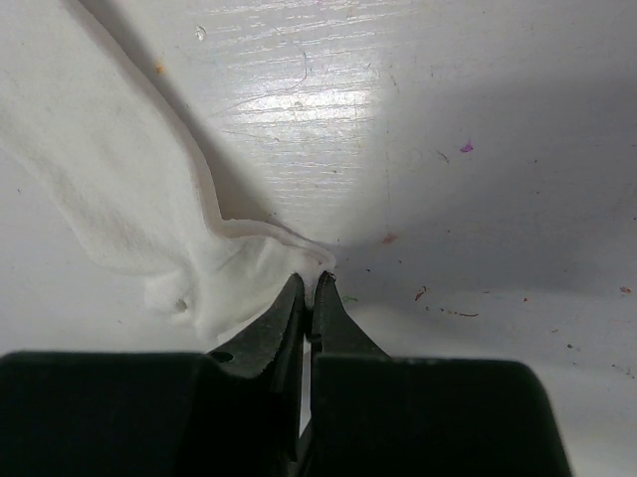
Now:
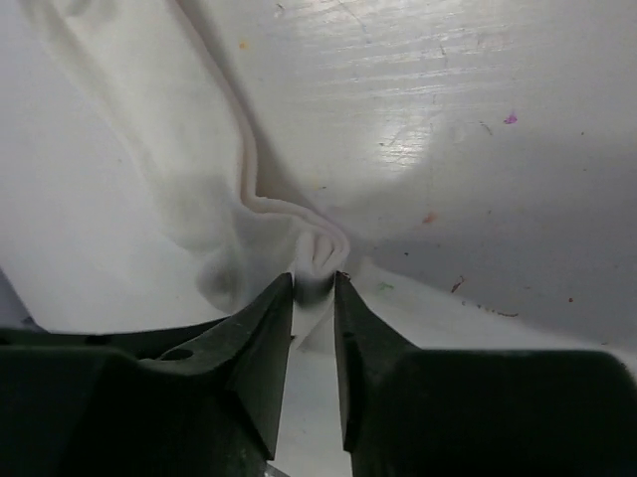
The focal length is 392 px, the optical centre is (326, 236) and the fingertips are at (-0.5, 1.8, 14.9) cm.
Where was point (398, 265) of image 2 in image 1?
[361, 281]
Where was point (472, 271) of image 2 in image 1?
[434, 281]
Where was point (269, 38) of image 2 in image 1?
[193, 61]
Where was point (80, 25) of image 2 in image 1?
out of view
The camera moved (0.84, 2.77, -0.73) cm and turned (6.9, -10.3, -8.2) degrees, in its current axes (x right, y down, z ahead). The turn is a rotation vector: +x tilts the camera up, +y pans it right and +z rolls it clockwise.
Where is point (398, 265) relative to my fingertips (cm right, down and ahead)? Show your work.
Same point in image 1: (361, 281)
Lens distortion: small
Without the rotation = (361, 281) rotated by (-6.9, 10.3, 8.2) degrees = (425, 342)
Disparity in y = 342 - 265 = 77 px
Pixels from centre = 342 - 236 = 106 px
Depth = (focal length * move down - pixels from centre * move ahead) / disparity = (392 * 2.77 - 106 * (-0.73)) / 77 = (1085.84 - (-77.38)) / 77 = 1163.22 / 77 = 15.1 cm
Right of the camera = (x - centre x) * depth / focal length = (398 - 326) * 15.1 / 392 = 2.8 cm
Down from the camera = (y - centre y) * depth / focal length = (265 - 236) * 15.1 / 392 = 1.1 cm
From the fingertips = (right, down, depth) - fingertips = (2.8, 1.1, 15.1) - (-0.5, 1.8, 14.9) = (3.3, -0.7, 0.2) cm
Between the fingers? maybe
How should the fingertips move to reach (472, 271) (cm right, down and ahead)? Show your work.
Same point in image 1: (434, 281)
Lens distortion: small
Without the rotation = (434, 281) rotated by (-6.9, 10.3, 8.2) degrees = (506, 356)
Disparity in y = 356 - 271 = 85 px
Pixels from centre = 356 - 236 = 120 px
Depth = (focal length * move down - pixels from centre * move ahead) / disparity = (392 * 2.77 - 120 * (-0.73)) / 85 = (1085.84 - (-87.6)) / 85 = 1173.44 / 85 = 13.8 cm
Right of the camera = (x - centre x) * depth / focal length = (472 - 326) * 13.8 / 392 = 5.1 cm
Down from the camera = (y - centre y) * depth / focal length = (271 - 236) * 13.8 / 392 = 1.2 cm
From the fingertips = (right, down, depth) - fingertips = (5.1, 1.2, 13.8) - (-0.5, 1.8, 14.9) = (5.6, -0.6, -1.1) cm
Between the fingers? no
